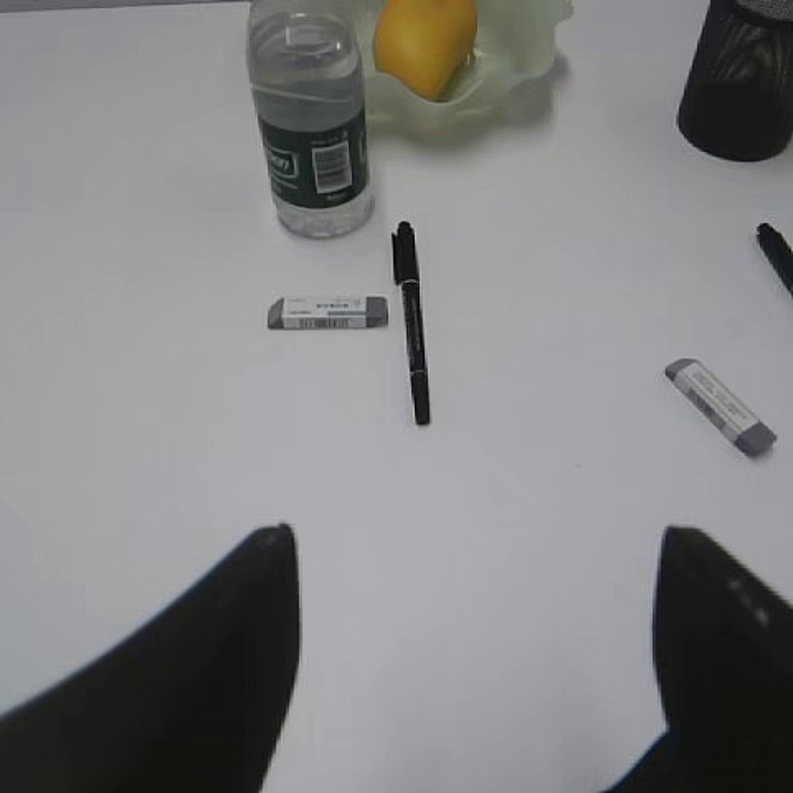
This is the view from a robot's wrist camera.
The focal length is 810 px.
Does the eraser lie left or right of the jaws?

left

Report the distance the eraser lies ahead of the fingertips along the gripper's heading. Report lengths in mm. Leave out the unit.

323

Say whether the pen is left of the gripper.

yes

